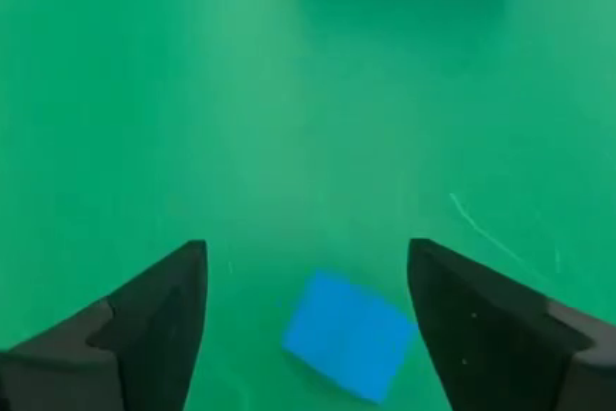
image from the wrist: is it up or down to get on the small blue block
=> Down
Determine the left-right offset of the small blue block from the fingertips. In cm, please. No need to be exact.
=> Right 2 cm
How far in front of the tool tip does the small blue block sit along the approach axis, ignoring sideways offset? In cm, please. No need to be exact.
=> 4 cm
